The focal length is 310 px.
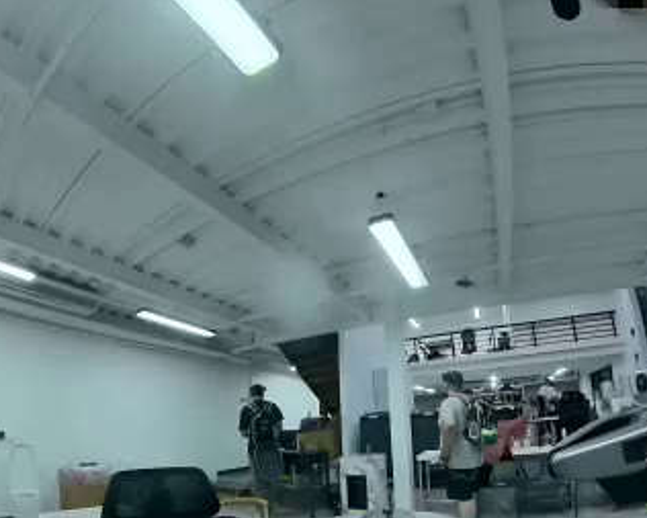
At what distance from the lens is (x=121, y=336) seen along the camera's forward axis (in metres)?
4.302

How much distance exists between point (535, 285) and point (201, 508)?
422.0 cm

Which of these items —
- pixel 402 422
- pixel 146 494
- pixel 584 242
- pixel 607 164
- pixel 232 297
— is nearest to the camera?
pixel 146 494

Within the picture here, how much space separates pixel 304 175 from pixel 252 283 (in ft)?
6.420

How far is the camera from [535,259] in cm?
295.4

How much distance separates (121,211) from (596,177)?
3944 millimetres

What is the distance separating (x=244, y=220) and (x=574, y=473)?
2669mm

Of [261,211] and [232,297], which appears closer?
[261,211]

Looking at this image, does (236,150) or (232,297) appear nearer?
(236,150)

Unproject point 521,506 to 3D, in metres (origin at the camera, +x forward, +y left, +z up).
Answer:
(2.284, -2.240, -2.743)

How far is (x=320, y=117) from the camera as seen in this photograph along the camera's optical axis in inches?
76.68

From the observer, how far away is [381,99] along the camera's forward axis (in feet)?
5.911

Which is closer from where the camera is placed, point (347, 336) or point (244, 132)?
point (244, 132)

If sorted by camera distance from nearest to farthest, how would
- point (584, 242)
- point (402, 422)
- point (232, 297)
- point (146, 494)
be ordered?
1. point (146, 494)
2. point (584, 242)
3. point (402, 422)
4. point (232, 297)

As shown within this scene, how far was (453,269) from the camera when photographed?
3514mm

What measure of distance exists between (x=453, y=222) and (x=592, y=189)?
1.266 metres

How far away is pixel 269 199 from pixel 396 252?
112.5cm

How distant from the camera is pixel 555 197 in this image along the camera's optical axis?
90.34 inches

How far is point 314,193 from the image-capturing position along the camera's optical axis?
255.4 centimetres

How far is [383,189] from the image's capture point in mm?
2478

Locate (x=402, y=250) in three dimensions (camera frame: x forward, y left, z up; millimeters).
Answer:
(2599, -655, 85)

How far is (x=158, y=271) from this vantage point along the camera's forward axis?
3599mm

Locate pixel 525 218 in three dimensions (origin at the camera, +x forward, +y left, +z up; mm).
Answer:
(2592, -1836, 483)
